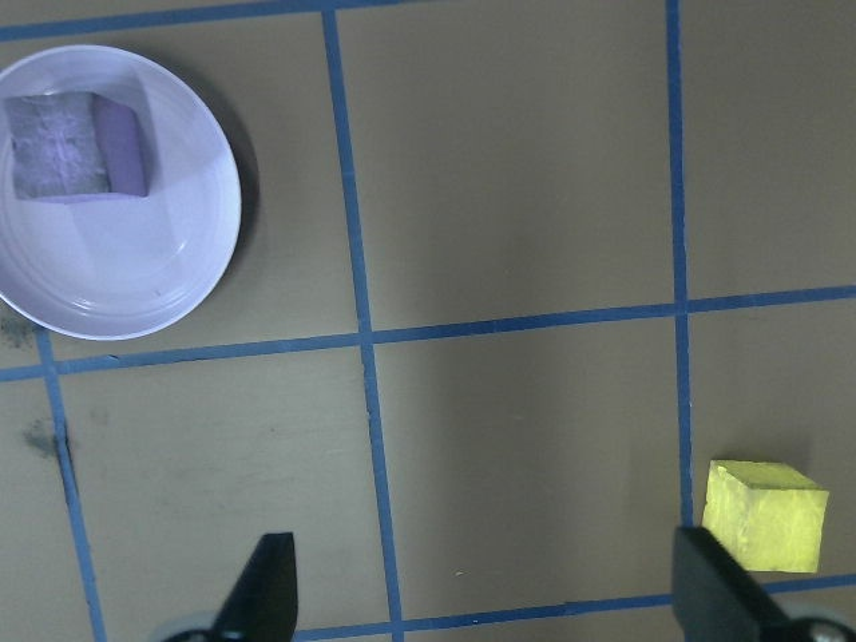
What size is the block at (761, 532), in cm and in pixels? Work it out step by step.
Actual span: about 8.2 cm
Edges: (757, 571), (771, 463)
Span in pixels = sqrt((771 - 757)^2 + (571 - 463)^2) = 109 px
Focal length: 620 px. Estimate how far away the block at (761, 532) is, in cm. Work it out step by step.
Depth = focal length * actual span / span in pixels = 620 * 8.2 / 109 = 46.6 cm
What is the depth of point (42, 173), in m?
0.39
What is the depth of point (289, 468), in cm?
48.3
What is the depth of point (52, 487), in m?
0.48
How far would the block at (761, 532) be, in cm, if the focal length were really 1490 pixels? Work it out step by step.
Depth = focal length * actual span / span in pixels = 1490 * 8.2 / 109 = 112.1 cm
